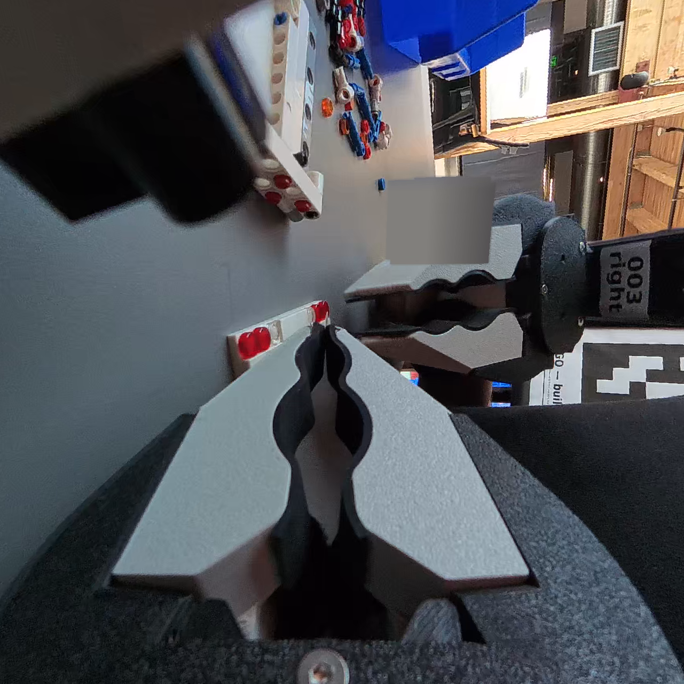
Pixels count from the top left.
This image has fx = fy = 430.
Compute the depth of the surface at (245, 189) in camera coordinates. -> About 4.5 centimeters
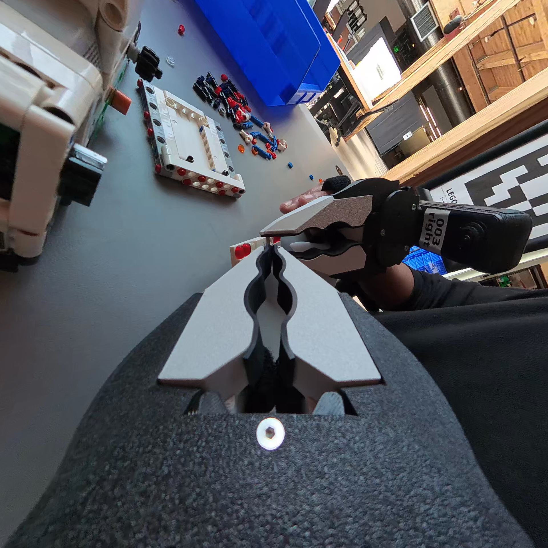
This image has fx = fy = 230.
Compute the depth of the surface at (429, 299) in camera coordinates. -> About 38.8 centimeters
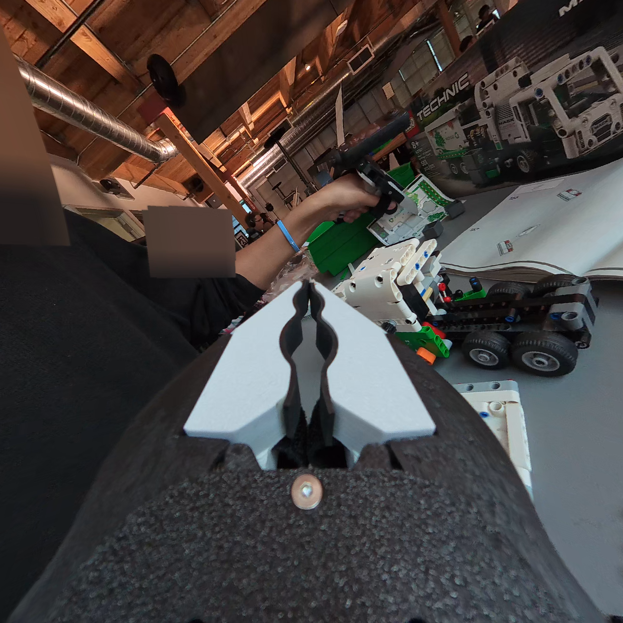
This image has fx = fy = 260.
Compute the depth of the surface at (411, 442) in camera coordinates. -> About 6.2 centimeters
